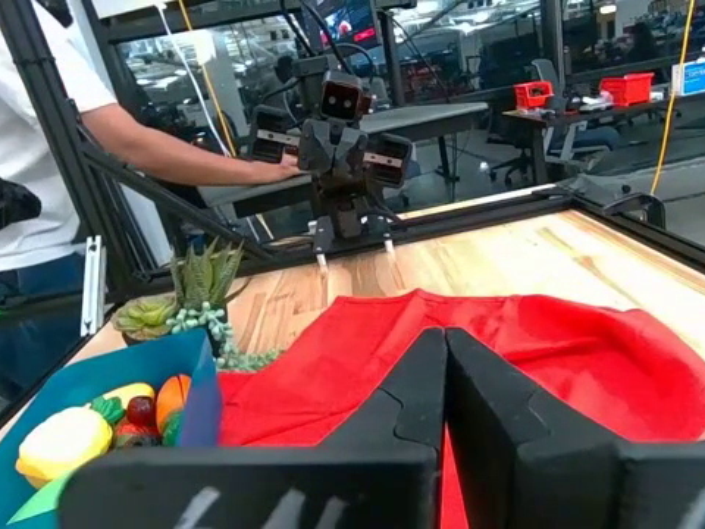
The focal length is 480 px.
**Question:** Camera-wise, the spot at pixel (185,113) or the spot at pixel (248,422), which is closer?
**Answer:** the spot at pixel (248,422)

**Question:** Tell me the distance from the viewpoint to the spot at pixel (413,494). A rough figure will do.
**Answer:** approximately 4 centimeters

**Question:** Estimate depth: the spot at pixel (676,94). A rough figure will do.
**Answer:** approximately 220 centimeters

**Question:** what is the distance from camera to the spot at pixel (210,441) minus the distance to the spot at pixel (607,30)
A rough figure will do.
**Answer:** approximately -315 centimeters

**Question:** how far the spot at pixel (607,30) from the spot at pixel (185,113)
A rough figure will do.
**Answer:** approximately 337 centimeters

